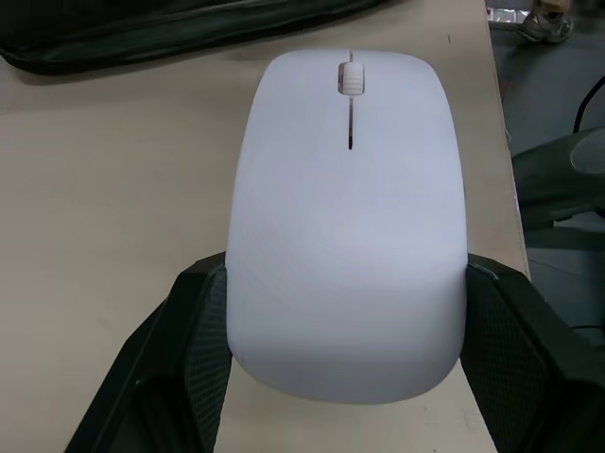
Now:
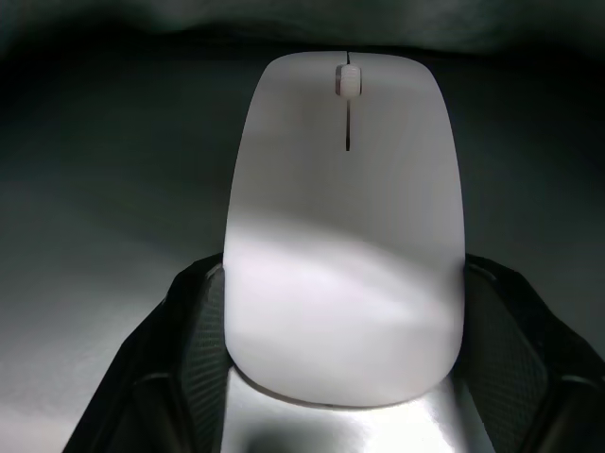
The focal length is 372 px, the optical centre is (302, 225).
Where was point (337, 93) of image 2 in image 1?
moved
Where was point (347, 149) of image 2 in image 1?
moved
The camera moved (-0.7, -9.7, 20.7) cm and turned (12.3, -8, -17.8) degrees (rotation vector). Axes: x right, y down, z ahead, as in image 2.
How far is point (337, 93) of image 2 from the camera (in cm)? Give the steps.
Match in image 1: it moved, so can't triangulate
Depth by eye ~ 11.0 cm
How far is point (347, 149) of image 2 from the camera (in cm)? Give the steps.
Match in image 1: it moved, so can't triangulate
Depth by eye ~ 9.9 cm
